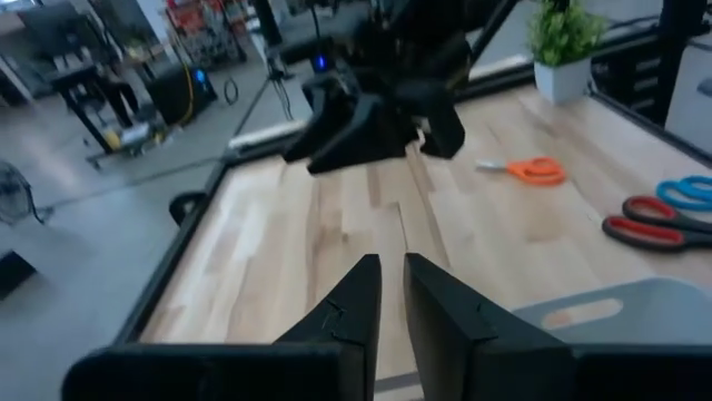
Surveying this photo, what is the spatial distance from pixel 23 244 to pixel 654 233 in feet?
13.765

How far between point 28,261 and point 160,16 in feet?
12.788

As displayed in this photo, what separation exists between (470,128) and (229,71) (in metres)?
6.147

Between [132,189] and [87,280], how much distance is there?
1243 mm

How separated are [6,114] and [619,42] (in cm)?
684.8

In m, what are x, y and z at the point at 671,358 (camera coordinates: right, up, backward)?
(0.031, -0.015, -0.035)

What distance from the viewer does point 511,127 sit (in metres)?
0.622

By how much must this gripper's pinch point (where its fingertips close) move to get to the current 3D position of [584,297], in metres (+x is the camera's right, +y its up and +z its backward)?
(0.156, -0.050, -0.154)

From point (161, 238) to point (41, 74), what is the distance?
9.588 ft

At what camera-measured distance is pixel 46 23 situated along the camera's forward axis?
3.684 metres

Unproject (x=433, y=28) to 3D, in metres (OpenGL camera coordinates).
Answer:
(0.066, 0.156, -0.320)

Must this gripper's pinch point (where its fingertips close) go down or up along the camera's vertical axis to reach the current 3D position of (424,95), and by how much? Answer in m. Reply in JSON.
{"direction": "up", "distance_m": 0.096}

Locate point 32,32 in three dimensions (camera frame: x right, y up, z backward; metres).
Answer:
(-3.339, 1.748, -3.655)

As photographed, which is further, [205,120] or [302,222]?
[205,120]

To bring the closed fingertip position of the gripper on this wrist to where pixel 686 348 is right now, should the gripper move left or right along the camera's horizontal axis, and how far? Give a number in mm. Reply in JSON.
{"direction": "right", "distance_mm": 23}

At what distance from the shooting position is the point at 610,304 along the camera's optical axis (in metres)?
0.319

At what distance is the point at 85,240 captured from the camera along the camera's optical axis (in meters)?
2.806

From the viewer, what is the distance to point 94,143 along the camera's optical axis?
4826mm

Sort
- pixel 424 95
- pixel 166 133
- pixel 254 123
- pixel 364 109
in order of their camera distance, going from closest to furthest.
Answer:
pixel 424 95, pixel 364 109, pixel 254 123, pixel 166 133

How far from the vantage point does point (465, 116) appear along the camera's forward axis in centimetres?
69.9

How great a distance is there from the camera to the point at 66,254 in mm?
2708

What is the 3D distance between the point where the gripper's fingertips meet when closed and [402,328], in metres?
0.288

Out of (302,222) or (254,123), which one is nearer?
(302,222)

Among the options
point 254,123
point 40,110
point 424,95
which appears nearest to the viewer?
point 424,95

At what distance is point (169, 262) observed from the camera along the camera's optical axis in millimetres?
570

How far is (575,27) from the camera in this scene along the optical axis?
1.853 feet

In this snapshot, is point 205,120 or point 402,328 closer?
point 402,328
